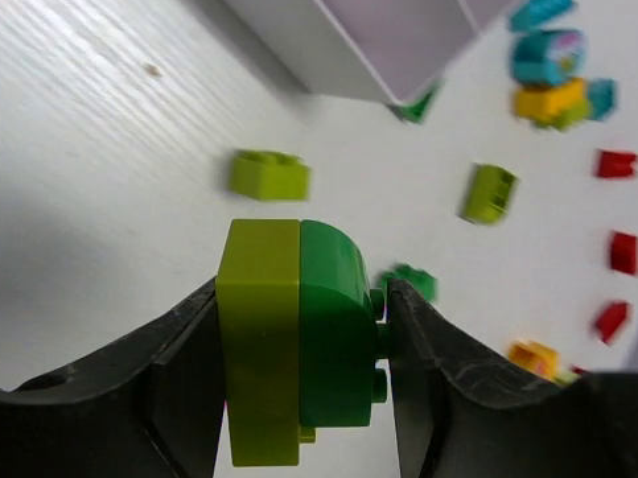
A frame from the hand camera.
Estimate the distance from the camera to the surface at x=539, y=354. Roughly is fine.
54 cm.

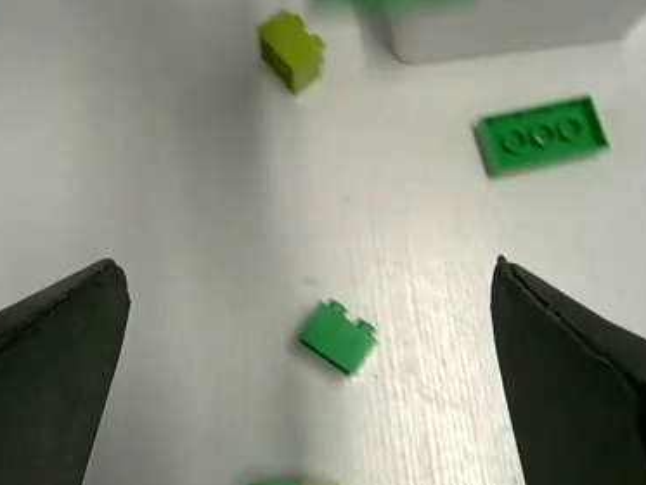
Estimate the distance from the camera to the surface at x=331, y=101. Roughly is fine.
37 cm.

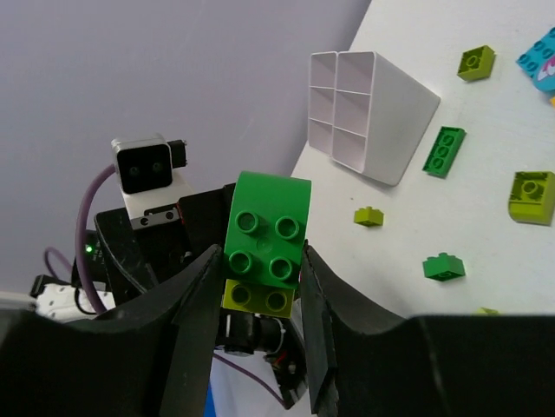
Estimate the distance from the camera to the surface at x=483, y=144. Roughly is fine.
41 cm.

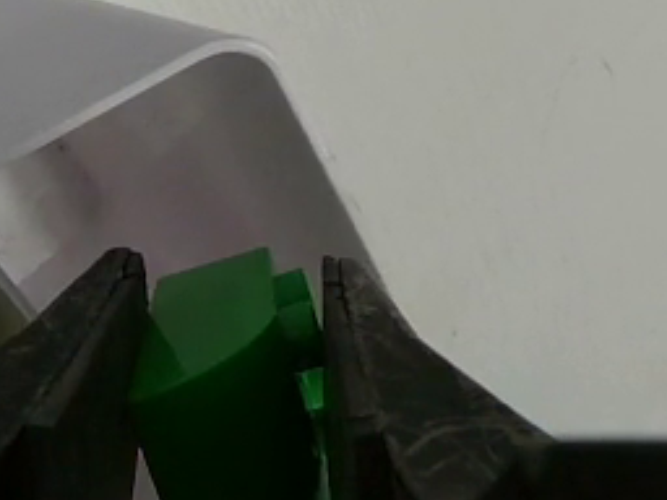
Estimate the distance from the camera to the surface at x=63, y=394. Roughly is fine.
9 cm.

